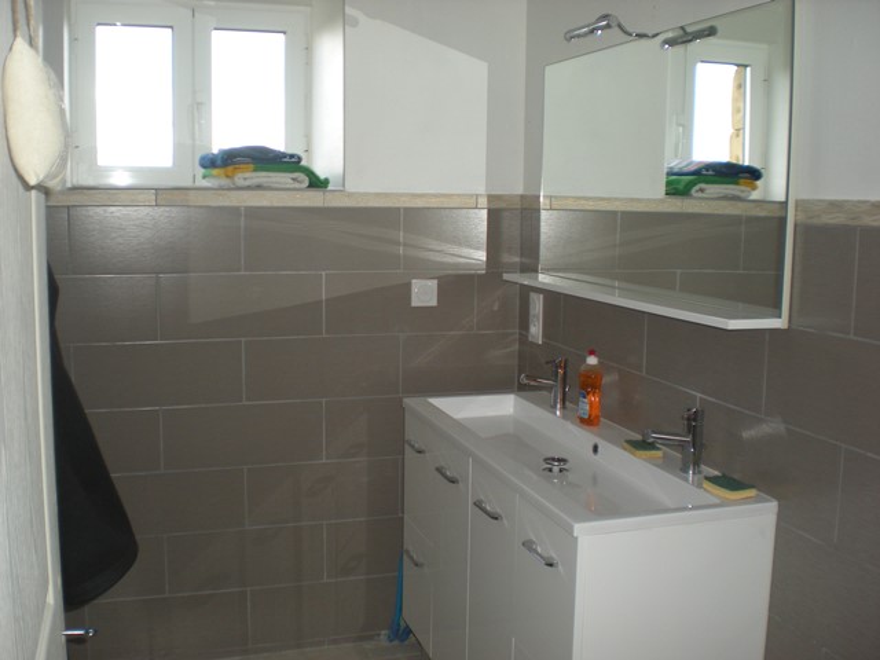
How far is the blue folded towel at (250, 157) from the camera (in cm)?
299.3
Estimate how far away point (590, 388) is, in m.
2.607
